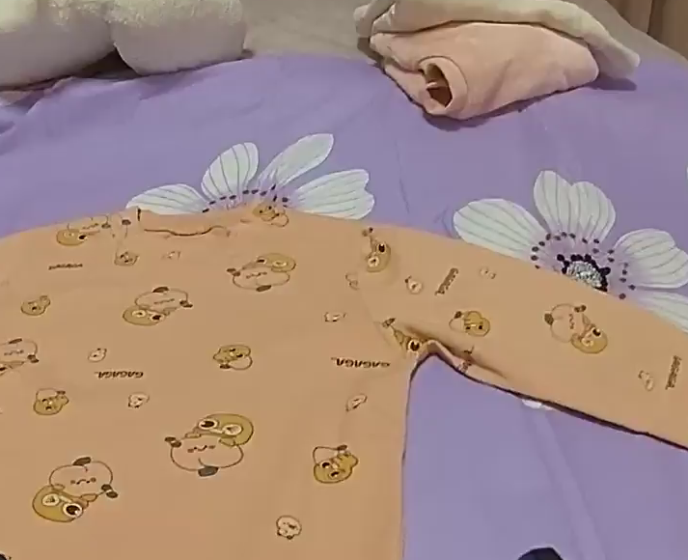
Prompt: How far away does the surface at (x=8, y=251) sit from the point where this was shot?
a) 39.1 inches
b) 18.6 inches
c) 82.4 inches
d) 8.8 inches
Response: b) 18.6 inches

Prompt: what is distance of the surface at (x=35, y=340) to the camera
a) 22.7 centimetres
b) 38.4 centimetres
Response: b) 38.4 centimetres

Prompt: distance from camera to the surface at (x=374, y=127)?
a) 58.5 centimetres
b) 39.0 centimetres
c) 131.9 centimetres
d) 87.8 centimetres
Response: a) 58.5 centimetres

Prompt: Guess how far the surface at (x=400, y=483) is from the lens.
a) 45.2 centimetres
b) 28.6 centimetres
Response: b) 28.6 centimetres

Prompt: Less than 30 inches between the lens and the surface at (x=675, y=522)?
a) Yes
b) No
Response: a) Yes

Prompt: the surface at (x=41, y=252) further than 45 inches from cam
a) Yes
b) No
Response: b) No

